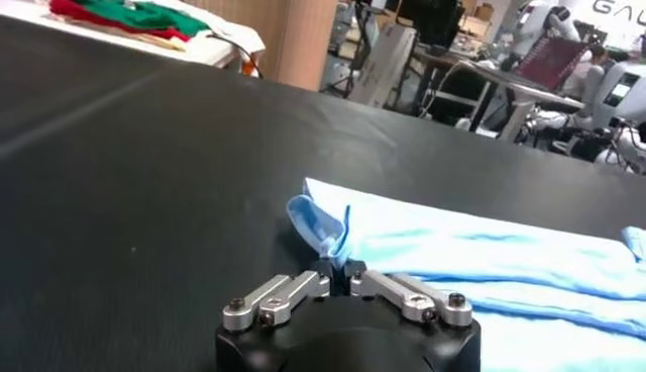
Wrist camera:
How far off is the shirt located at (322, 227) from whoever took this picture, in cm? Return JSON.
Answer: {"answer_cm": 25}
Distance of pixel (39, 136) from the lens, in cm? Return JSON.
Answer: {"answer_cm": 29}
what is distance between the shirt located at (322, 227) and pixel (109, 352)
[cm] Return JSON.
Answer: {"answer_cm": 15}
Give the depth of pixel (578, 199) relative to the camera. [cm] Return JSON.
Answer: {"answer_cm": 47}
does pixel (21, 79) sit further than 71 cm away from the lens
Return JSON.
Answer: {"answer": false}
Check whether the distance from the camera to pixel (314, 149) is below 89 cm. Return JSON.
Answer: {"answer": true}
